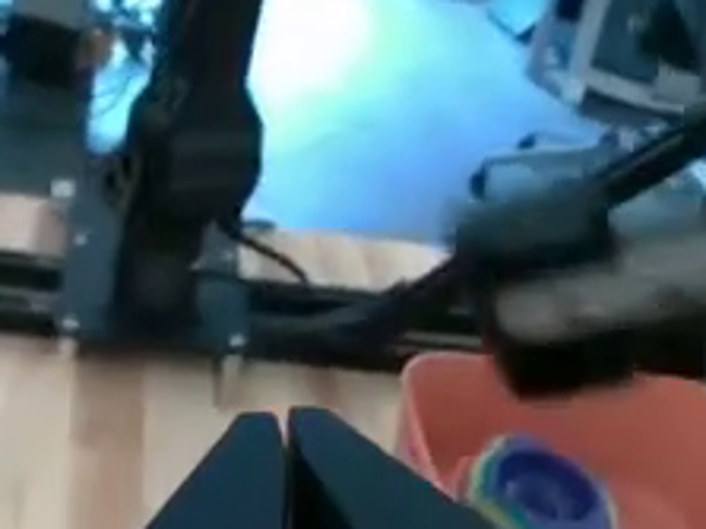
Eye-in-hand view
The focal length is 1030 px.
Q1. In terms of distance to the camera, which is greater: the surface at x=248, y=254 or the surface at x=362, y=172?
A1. the surface at x=362, y=172

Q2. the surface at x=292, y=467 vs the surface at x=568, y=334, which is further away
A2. the surface at x=568, y=334

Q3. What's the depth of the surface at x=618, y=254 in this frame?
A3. 9.0 inches

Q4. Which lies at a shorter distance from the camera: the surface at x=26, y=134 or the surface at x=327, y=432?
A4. the surface at x=327, y=432

